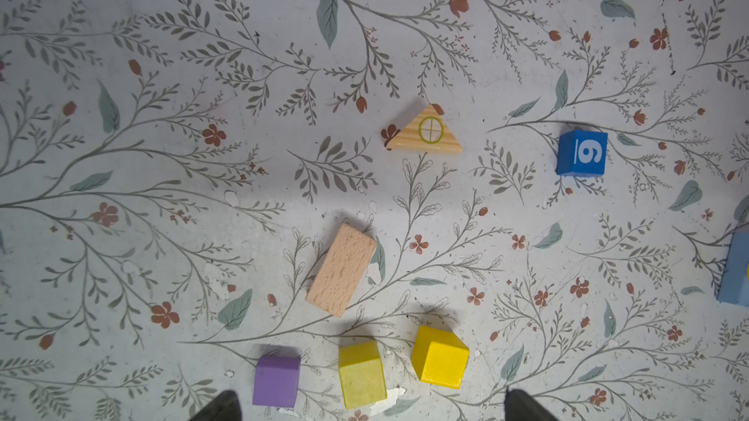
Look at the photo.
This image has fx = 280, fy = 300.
(1) If the photo were rotated 90 degrees clockwise, which would be further left: the purple cube at (x=277, y=382) or the tan triangle?
Solution: The purple cube
(2) In a swap of the tan triangle and the purple cube at (x=277, y=382), is the purple cube at (x=277, y=382)'s trip across the image toward the left or right?
Solution: Right
(3) From the camera's view, does putting your hand on the right side of the tan triangle and pushing move the tan triangle toward the purple cube at (x=277, y=382)?
Solution: Yes
(4) If this photo were rotated 180 degrees, which would then sit nearer the top edge, the tan triangle or the tan oblong block at (x=341, y=269)?
Solution: The tan oblong block
